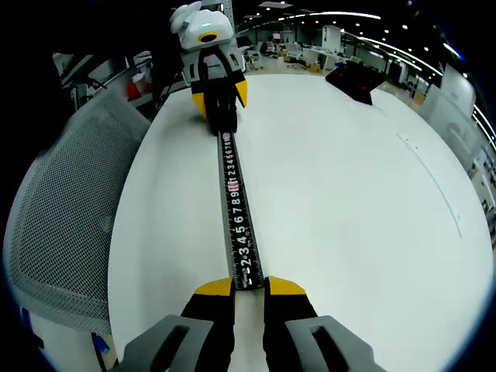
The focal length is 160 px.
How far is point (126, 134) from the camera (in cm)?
27.3
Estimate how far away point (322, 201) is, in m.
0.163
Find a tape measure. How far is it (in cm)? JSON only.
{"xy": [246, 273], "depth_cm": 12.1}
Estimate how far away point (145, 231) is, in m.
0.156
